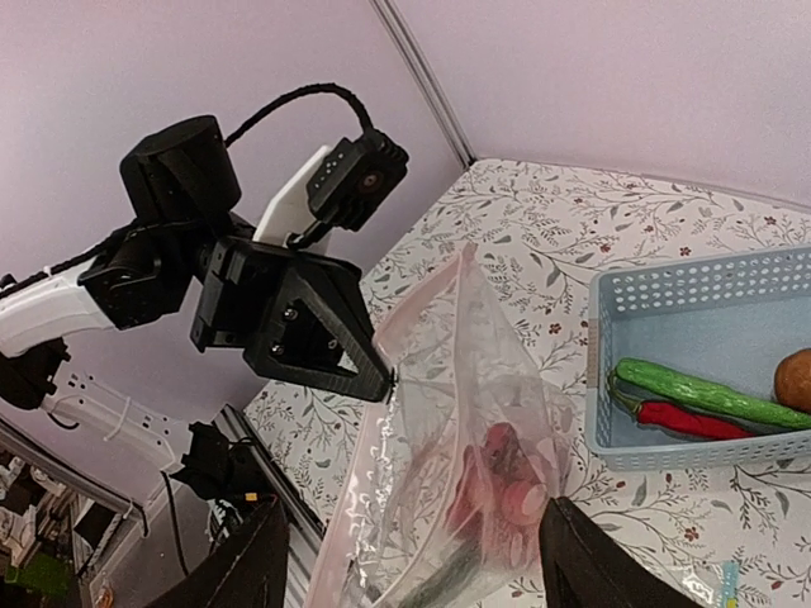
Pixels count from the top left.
- the green vegetable seen at (x=693, y=392) sideways correction: 28 cm to the right
- gripper advance needed to reach the green vegetable seen at (x=693, y=392): 22 cm
